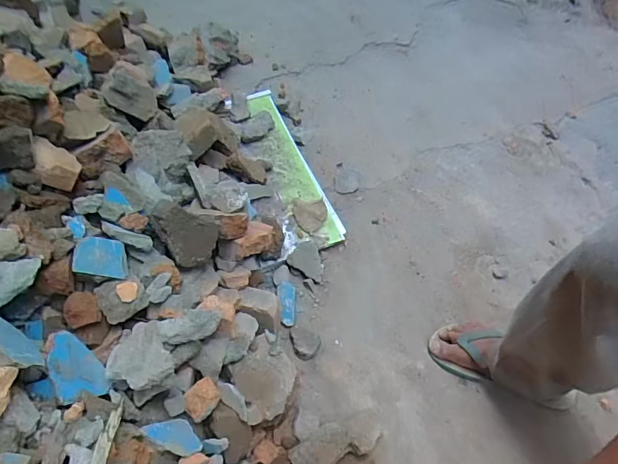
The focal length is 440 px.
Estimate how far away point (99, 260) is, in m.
0.651
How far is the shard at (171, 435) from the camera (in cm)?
63.8
